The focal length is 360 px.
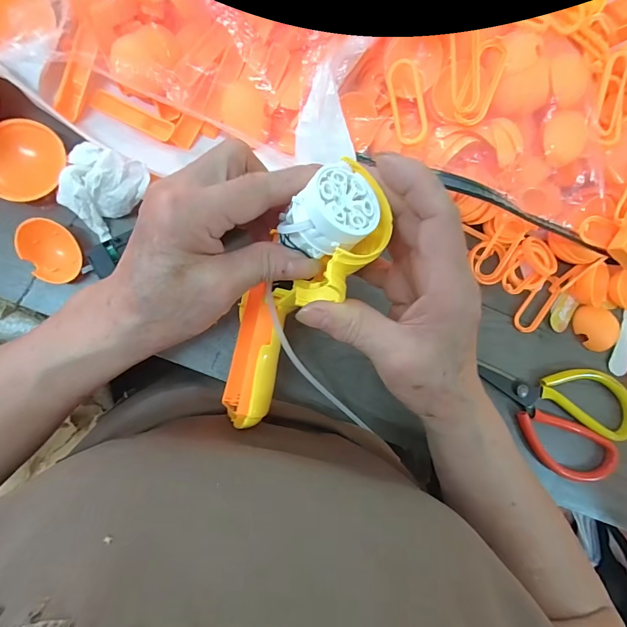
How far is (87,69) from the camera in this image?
252 mm

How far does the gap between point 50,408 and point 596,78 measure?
387 millimetres

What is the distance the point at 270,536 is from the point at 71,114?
296mm

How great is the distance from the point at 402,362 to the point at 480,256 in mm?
172

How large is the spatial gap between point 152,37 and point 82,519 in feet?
0.926

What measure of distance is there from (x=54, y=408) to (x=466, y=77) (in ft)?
1.007

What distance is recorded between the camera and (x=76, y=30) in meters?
0.246

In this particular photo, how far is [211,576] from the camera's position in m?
0.132

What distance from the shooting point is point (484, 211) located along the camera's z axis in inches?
10.81

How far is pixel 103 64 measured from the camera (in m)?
0.251

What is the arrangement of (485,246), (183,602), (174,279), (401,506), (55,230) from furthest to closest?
(485,246)
(55,230)
(401,506)
(174,279)
(183,602)

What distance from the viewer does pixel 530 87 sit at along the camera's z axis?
240mm

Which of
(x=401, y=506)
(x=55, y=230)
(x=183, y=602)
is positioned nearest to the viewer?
(x=183, y=602)

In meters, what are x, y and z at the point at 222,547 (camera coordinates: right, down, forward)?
(-0.035, 0.090, 0.140)

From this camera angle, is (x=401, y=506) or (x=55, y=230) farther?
(x=55, y=230)

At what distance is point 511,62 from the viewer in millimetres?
234

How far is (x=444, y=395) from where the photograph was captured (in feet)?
0.583

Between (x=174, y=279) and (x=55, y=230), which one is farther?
(x=55, y=230)

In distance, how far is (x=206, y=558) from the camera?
0.135 m

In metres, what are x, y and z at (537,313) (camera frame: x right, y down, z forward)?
(0.189, 0.000, 0.308)

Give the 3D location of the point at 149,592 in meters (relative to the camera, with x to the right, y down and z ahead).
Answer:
(-0.055, 0.093, 0.122)

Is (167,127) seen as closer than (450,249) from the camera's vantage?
No

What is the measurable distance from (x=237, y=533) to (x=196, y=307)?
0.313 ft
